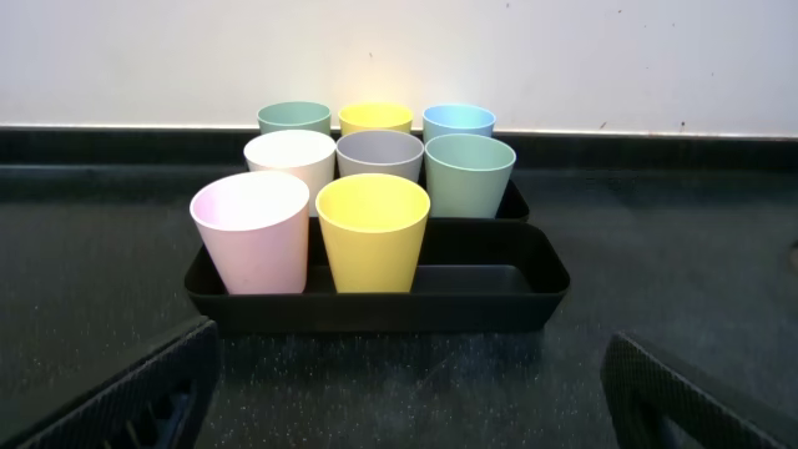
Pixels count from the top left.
Query: Would the left-right distance between the pink cup @ (247, 207) and the grey cup @ (383, 151) start shrinking if the pink cup @ (247, 207) rolled toward the right of the picture?
Result: Yes
Query: If this image were shown on a transparent display and viewed from its back, is the pink cup @ (247, 207) to the right or left of the pale green cup @ (458, 154)?
Result: Right
